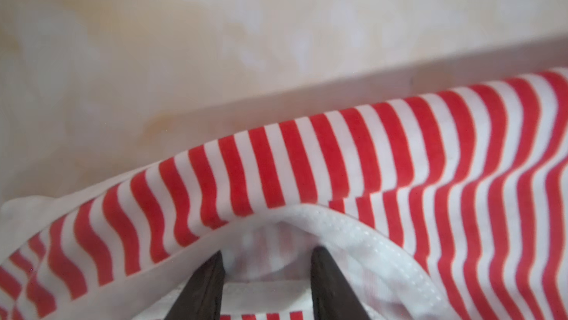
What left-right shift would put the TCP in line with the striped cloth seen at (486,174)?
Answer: It comes to 0.069 m right.
